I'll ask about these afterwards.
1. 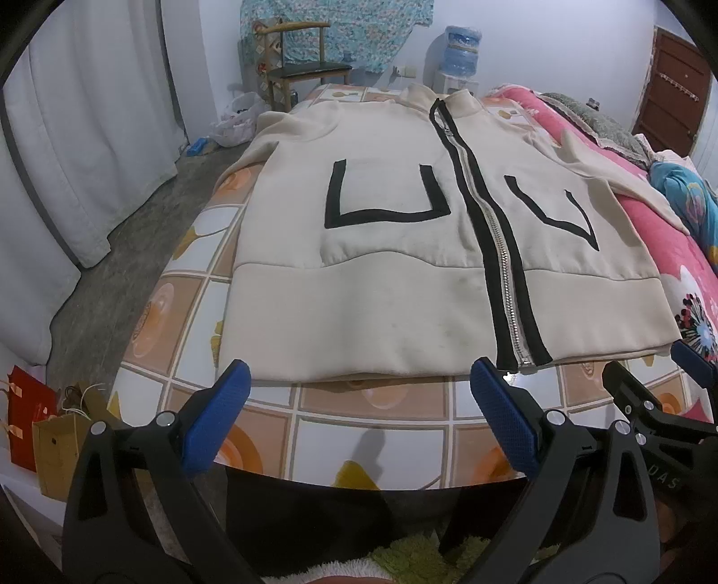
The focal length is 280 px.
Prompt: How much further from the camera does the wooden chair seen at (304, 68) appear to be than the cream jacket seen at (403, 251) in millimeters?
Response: 947

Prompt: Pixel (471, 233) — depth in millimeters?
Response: 232

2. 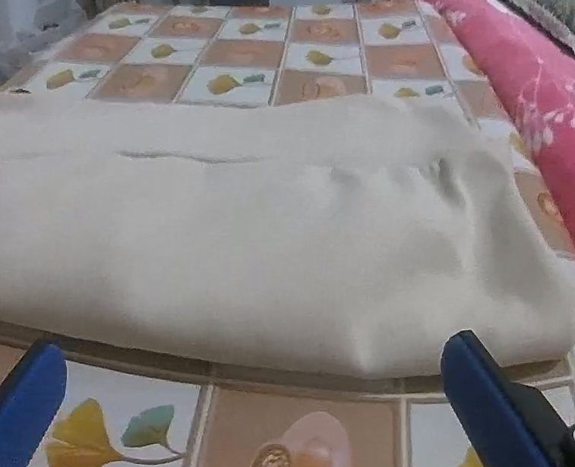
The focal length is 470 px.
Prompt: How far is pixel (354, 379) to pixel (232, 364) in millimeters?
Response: 65

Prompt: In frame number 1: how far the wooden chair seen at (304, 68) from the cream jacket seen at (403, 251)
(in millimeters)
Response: 1568

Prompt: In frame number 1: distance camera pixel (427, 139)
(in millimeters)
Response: 369

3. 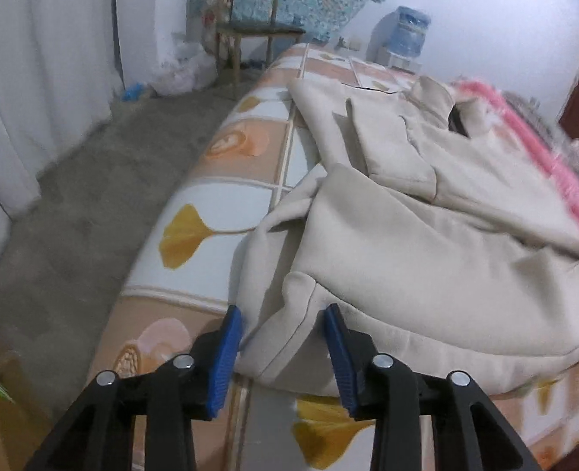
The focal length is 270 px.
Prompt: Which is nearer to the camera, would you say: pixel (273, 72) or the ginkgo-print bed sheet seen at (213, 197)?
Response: ginkgo-print bed sheet seen at (213, 197)

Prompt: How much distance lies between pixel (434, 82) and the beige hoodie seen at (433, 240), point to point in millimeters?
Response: 314

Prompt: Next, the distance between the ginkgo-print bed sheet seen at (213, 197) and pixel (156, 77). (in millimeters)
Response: 1514

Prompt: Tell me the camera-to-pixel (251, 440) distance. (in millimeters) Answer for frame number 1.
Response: 147

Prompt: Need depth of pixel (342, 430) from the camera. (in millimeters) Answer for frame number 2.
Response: 216

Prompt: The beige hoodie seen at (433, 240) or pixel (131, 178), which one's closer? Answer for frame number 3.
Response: beige hoodie seen at (433, 240)

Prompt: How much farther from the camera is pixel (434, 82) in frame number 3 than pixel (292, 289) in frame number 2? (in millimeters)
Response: 82

